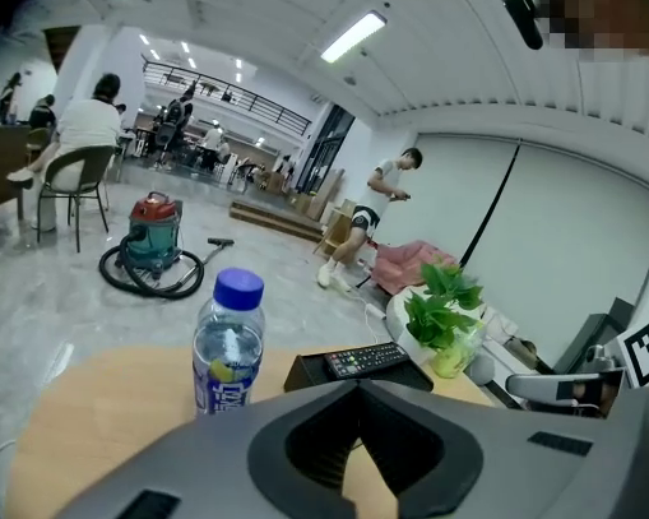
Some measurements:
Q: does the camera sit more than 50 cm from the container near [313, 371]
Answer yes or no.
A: no
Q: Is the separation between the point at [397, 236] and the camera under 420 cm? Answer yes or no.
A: yes
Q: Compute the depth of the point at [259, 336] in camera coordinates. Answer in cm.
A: 16.8 cm
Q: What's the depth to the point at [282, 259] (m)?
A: 2.127 m
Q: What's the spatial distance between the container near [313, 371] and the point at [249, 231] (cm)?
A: 257.9 cm
